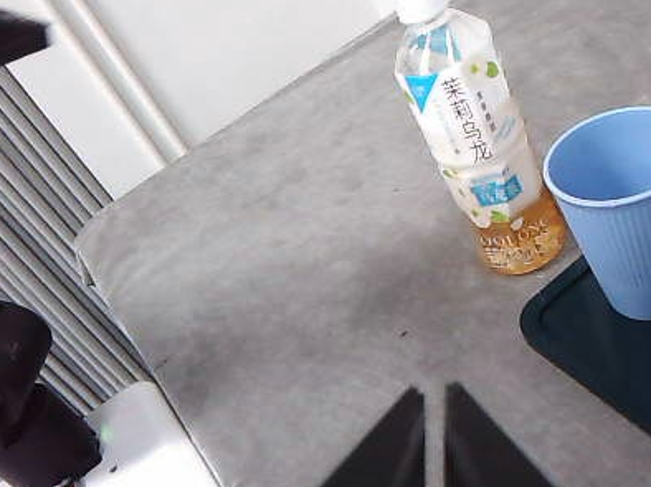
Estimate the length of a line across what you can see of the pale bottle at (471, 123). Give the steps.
Actual size ≈ 5.9 cm
Edges: (425, 141), (518, 106)
Size in the image = √((518 − 425)² + (141 − 106)²) = 99 px
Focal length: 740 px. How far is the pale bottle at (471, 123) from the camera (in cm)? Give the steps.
Depth = focal length × actual size ÷ size in the image = 740 × 5.9 ÷ 99 = 44.1 cm
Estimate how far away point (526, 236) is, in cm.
48.8
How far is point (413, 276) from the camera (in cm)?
55.7
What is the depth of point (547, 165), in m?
0.411
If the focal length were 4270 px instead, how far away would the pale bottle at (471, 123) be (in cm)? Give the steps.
Depth = focal length × actual size ÷ size in the image = 4270 × 5.9 ÷ 99 = 254.5 cm
